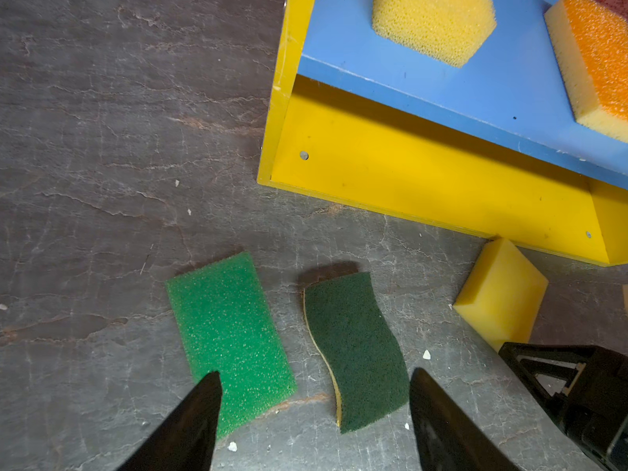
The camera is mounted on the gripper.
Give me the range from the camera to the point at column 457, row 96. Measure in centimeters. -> Somewhere near 16.8 cm.
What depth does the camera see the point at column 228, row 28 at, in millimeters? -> Around 314 mm.
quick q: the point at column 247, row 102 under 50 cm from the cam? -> Yes
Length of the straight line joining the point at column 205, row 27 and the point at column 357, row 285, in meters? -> About 0.321 m apart.
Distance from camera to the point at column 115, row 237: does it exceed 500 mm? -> No
